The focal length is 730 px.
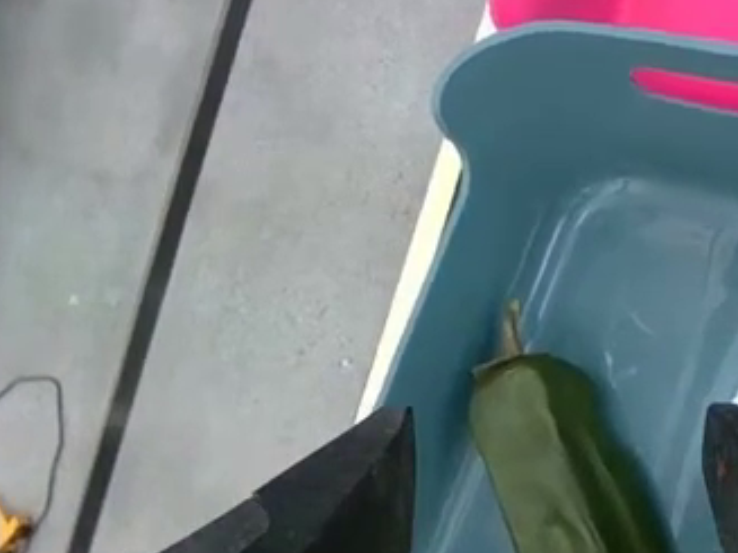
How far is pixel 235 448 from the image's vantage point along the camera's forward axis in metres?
1.469

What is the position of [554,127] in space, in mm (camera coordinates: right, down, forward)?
(57, -45, 219)

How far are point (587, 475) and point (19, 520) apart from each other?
1885 millimetres

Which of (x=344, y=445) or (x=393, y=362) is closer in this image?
(x=344, y=445)

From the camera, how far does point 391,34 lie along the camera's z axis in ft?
4.721

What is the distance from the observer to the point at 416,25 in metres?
1.409

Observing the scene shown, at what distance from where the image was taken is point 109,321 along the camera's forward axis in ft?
5.838

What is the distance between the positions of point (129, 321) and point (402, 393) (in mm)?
1598

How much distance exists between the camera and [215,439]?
1503mm

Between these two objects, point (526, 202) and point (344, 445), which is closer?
point (344, 445)

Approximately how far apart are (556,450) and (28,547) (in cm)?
188.1

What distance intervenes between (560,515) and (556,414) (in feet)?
0.097

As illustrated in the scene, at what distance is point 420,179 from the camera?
1.328 meters

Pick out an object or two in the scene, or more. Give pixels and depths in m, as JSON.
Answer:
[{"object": "long green vegetable", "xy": [581, 511], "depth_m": 0.200}]

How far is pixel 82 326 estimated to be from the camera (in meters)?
1.839

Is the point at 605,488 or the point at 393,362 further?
the point at 393,362

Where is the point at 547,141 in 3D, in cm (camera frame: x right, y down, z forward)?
(5.6, -4.2, 22.4)

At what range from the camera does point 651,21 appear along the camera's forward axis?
25.4 centimetres
